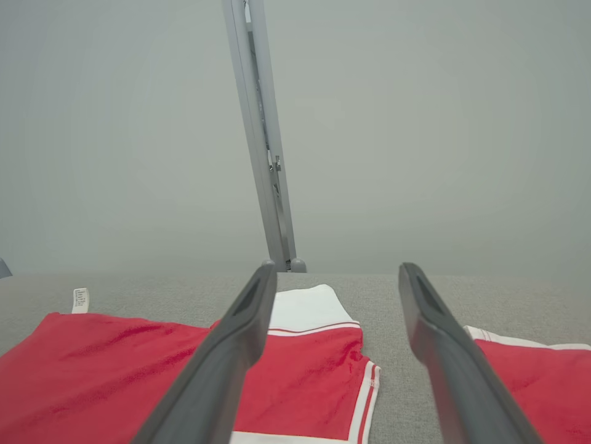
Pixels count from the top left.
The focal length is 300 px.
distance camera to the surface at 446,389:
61 mm
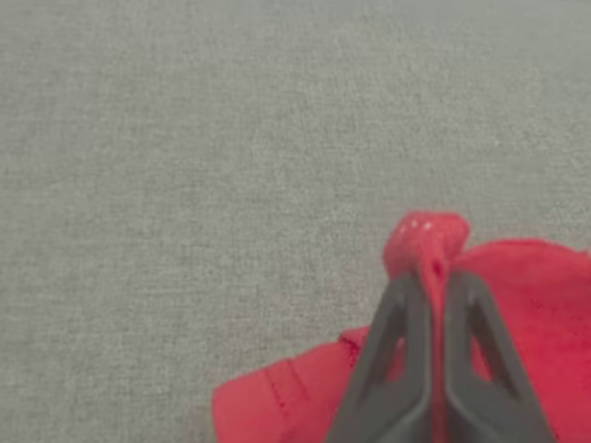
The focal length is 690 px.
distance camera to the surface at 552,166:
241 mm
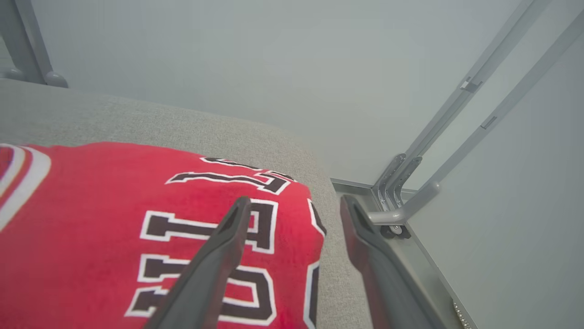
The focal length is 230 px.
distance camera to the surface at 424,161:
747 mm
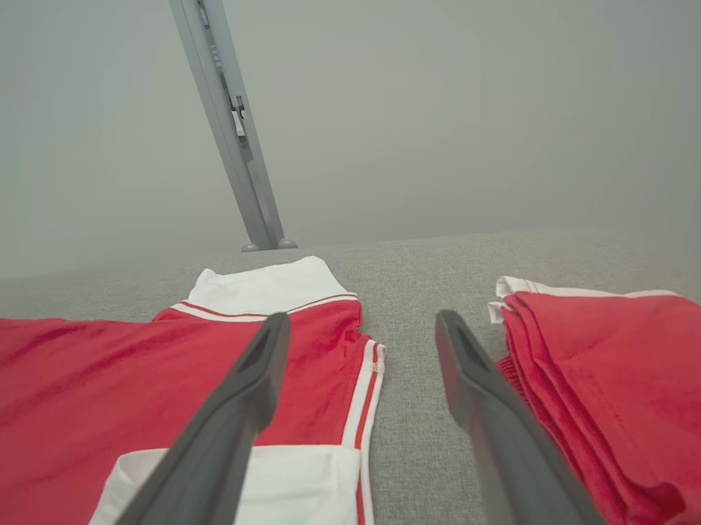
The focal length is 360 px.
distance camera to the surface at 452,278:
323 mm
